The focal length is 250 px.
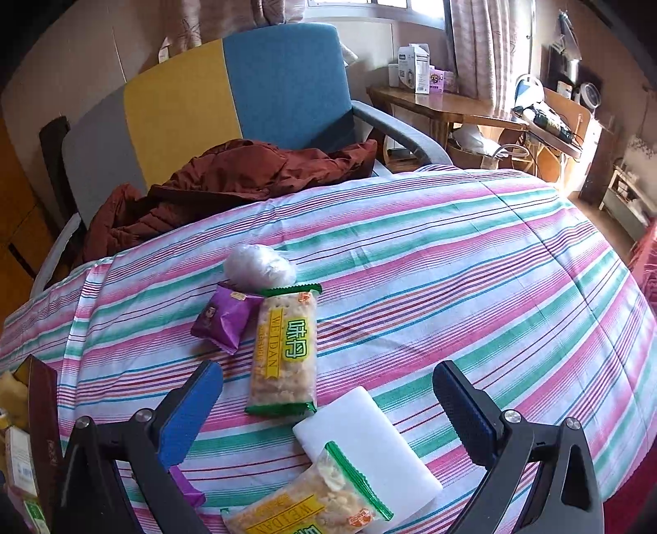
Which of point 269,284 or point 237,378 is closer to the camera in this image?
point 237,378

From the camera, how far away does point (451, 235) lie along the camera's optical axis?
0.265 meters

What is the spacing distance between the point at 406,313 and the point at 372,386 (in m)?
0.072

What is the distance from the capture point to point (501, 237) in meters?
0.257

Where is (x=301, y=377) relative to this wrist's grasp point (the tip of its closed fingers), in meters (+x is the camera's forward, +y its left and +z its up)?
(0.038, 0.019, -0.025)

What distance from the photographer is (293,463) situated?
0.145m

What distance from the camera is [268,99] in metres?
0.610

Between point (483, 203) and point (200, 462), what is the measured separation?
444 millimetres

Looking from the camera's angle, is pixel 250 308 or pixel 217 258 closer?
pixel 250 308

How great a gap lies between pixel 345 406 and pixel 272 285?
4.74 inches

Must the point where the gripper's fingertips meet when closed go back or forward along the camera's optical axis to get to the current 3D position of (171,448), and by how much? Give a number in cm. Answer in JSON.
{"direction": "back", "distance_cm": 7.1}

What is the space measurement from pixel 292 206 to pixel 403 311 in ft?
0.652

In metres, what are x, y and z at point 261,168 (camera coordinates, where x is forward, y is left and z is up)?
(0.407, 0.118, 0.215)

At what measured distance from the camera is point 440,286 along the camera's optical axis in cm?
22.6

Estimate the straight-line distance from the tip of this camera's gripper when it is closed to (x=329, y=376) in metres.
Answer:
0.064

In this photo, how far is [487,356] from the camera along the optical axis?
0.177m

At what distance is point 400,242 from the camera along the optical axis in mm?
265

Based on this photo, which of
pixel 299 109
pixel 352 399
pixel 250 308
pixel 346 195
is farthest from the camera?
pixel 299 109

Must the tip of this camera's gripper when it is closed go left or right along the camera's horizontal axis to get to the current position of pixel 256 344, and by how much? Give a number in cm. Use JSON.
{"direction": "left", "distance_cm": 5.6}

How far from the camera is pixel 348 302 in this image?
0.225m

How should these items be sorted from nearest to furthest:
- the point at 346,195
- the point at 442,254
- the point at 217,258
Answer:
the point at 442,254
the point at 217,258
the point at 346,195

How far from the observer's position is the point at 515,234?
10.25 inches

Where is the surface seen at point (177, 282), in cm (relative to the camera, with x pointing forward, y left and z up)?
(25.8, 17.4, 0.6)

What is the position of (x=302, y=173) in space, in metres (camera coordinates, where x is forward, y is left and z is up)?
(0.408, 0.043, 0.199)

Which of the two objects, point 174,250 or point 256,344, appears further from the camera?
point 174,250

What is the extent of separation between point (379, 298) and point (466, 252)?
122mm

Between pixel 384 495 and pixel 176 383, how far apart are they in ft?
0.618
